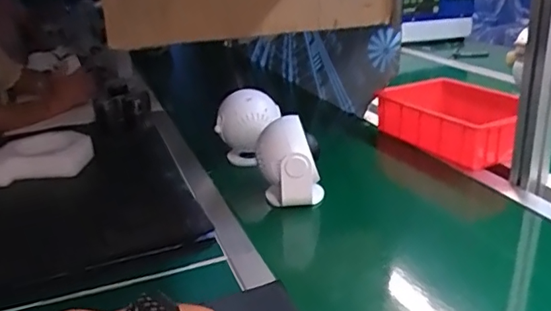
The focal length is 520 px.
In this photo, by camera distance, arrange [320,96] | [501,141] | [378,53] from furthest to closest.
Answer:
[320,96] > [378,53] > [501,141]

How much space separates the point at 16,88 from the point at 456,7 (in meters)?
1.477

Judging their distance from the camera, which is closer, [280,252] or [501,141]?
[280,252]

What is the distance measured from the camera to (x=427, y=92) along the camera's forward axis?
103.4 centimetres

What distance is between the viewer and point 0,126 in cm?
120.9

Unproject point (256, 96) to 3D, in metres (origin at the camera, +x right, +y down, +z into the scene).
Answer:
(-0.032, -0.101, 0.891)

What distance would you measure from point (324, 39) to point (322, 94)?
0.155 metres

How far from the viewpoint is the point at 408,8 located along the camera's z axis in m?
1.743

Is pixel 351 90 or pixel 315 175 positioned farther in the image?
pixel 351 90

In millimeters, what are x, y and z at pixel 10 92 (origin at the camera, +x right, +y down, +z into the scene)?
(-853, -201, 1672)

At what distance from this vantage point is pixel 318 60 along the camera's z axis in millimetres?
1273

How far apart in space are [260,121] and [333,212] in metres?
0.551

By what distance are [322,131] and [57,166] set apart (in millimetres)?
648

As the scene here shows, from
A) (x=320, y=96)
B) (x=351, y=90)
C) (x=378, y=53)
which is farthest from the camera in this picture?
(x=320, y=96)

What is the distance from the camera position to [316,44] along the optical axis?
123.9 centimetres

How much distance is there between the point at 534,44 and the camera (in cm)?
73.0

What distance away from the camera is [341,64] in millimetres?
1185

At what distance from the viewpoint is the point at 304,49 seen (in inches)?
51.68

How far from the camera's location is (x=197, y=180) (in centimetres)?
89.9

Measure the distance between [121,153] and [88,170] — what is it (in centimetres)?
7.0

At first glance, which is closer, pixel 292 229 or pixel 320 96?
pixel 292 229

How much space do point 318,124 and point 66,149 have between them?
2.014 feet

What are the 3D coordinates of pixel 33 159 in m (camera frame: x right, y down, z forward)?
(-0.411, 0.006, 0.882)
